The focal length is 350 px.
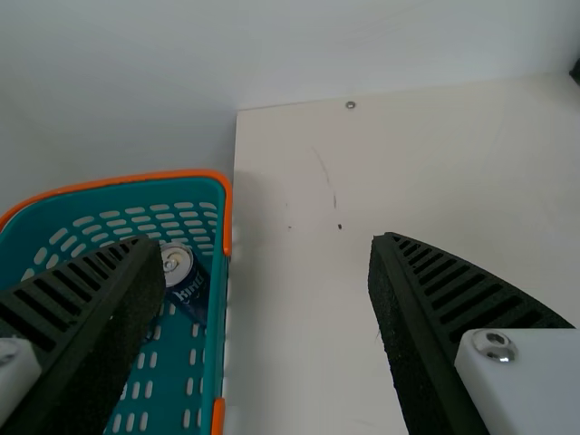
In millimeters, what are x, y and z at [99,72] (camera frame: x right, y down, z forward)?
(-264, -192, 484)

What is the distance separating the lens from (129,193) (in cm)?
44.8

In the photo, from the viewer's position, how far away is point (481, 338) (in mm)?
67

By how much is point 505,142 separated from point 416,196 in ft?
0.48

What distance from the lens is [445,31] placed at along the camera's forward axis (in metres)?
0.45

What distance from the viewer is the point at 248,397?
1.053 feet

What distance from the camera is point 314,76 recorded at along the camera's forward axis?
0.50 metres

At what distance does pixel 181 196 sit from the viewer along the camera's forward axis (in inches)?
17.63

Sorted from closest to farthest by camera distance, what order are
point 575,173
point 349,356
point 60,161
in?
point 349,356 < point 575,173 < point 60,161

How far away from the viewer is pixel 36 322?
0.08 m

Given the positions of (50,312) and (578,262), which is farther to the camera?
(578,262)

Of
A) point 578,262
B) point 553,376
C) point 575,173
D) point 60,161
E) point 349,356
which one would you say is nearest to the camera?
point 553,376

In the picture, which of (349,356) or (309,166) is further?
(309,166)

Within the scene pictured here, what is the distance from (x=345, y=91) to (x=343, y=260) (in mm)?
269

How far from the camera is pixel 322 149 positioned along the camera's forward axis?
1.569 ft

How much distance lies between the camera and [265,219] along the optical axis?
42.6cm

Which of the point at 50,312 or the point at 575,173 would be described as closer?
the point at 50,312

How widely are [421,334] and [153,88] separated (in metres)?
0.53

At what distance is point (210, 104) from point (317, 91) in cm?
16.1

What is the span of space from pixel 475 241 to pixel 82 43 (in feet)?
1.75

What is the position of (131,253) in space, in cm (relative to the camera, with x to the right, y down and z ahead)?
(-4.8, 1.2, 10.6)

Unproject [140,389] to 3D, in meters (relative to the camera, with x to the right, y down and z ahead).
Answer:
(-0.202, 0.238, 0.471)

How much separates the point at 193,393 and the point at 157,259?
419 millimetres
